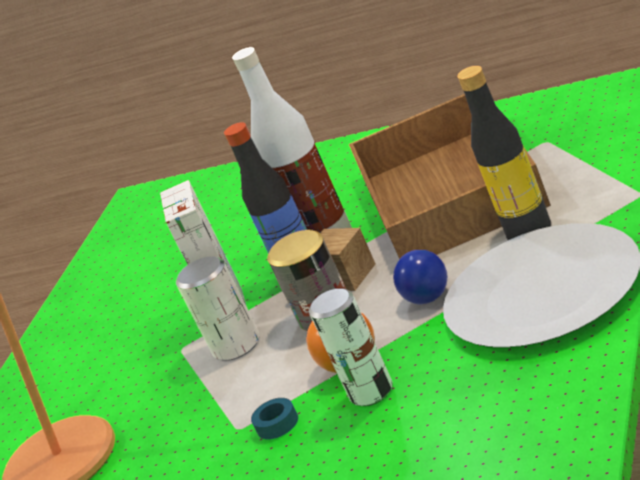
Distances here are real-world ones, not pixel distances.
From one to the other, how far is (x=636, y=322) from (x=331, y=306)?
335 mm

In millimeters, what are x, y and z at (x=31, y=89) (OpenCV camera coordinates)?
(-1002, -523, 5297)

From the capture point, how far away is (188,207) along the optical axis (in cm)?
193.3

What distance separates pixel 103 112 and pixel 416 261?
10.256ft

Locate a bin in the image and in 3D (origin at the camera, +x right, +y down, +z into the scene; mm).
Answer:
(429,177), at (154, -88, 2142)

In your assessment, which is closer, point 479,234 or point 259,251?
point 479,234

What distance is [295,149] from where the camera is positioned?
78.49 inches

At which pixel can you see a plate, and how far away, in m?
(541, 284), 1.802 m

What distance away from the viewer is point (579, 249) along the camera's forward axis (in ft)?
5.997

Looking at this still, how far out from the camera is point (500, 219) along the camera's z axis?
6.252 ft

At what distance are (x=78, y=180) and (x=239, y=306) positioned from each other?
102.27 inches

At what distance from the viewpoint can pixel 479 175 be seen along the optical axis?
2.091 m

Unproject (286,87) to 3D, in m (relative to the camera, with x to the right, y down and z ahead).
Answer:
(-0.097, -0.442, 4.419)

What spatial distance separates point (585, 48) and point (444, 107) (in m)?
1.789

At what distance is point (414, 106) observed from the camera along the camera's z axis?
13.033ft

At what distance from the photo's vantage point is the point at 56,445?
1.863 meters

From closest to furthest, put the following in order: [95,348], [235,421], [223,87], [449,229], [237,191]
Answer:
[235,421] < [449,229] < [95,348] < [237,191] < [223,87]

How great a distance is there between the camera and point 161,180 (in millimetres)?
2503
